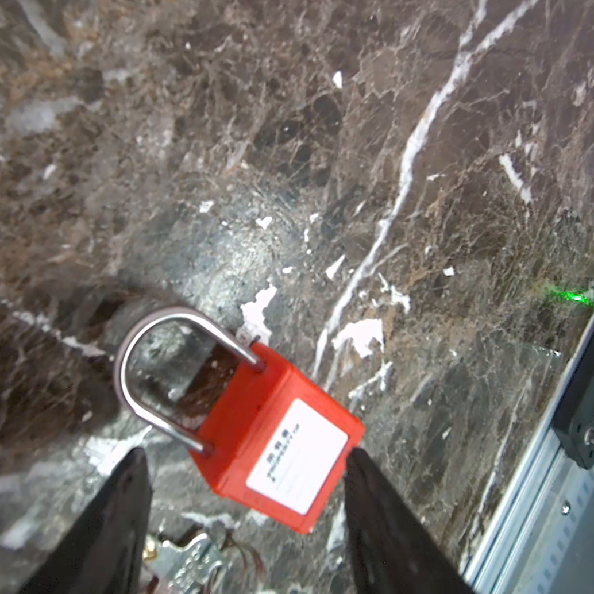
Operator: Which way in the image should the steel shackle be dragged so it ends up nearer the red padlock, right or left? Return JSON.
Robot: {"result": "right"}
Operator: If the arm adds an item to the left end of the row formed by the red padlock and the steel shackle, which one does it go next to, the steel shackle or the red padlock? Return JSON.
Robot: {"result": "the steel shackle"}
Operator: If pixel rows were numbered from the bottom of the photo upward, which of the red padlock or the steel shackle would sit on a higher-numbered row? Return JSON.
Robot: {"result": "the steel shackle"}
